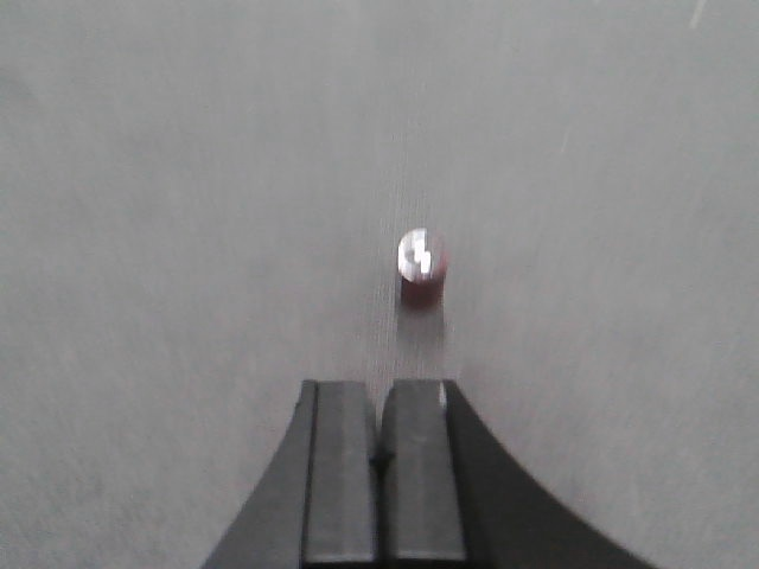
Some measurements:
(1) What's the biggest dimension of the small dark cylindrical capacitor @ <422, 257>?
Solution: Around 2.0 inches, longest side.
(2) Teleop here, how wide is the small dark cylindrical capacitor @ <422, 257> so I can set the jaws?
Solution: 1.1 inches, roughly.
